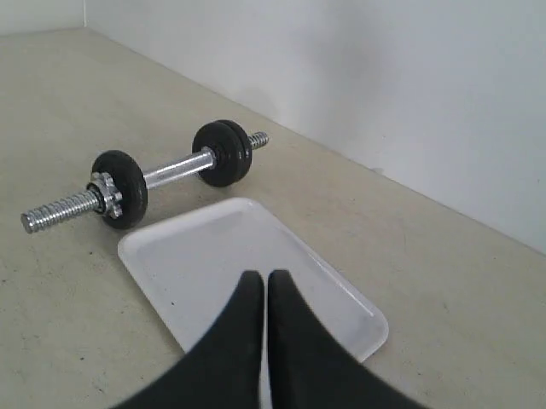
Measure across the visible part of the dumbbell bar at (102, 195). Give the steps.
Physical span ≈ 27.4 cm
Endpoints: (25, 229), (246, 134)
Span in the image = √((246 - 25)² + (229 - 134)²) = 241 px
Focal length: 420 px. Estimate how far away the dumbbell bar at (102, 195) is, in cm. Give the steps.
Distance from the camera = focal length × physical span / span in the image = 420 × 27.4 / 241 = 47.8 cm
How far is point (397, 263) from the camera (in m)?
0.539
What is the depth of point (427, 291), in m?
0.506
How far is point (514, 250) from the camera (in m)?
0.614
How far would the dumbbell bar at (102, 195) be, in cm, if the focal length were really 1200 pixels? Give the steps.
Distance from the camera = focal length × physical span / span in the image = 1200 × 27.4 / 241 = 136.4 cm
